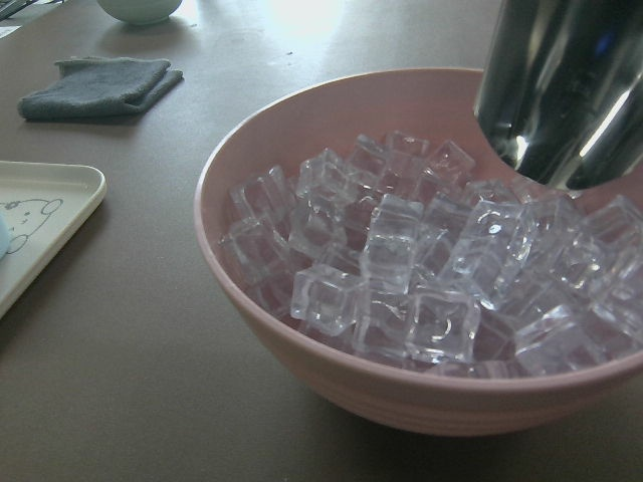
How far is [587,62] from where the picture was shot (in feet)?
0.562

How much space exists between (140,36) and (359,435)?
0.616 m

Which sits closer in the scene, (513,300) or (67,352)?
(513,300)

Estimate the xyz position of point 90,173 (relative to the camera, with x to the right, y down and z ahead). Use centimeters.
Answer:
(-18.0, -5.5, 36.4)

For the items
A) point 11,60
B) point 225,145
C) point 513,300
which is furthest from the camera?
point 11,60

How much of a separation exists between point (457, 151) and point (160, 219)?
20.8 centimetres

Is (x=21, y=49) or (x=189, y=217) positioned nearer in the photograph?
(x=189, y=217)

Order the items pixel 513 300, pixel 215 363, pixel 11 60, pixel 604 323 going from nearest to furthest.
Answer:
pixel 604 323 < pixel 513 300 < pixel 215 363 < pixel 11 60

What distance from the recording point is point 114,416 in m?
0.224

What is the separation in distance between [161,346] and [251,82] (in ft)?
1.093

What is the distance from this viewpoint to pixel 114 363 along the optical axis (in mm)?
247

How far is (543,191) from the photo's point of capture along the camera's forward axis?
0.783 ft

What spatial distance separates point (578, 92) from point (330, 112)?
12.4 cm

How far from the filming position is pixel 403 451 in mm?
203

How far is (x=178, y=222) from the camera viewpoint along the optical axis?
33.0 centimetres

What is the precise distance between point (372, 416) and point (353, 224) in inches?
3.90

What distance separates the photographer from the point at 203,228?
0.175 m

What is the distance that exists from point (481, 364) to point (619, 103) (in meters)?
0.111

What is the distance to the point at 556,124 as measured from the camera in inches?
7.51

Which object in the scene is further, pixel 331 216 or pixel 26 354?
pixel 26 354

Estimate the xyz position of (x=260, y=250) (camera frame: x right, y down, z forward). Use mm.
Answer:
(-27, 3, 208)

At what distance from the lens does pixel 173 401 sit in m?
0.228

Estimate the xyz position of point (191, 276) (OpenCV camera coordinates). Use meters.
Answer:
(-0.081, 0.020, 0.290)
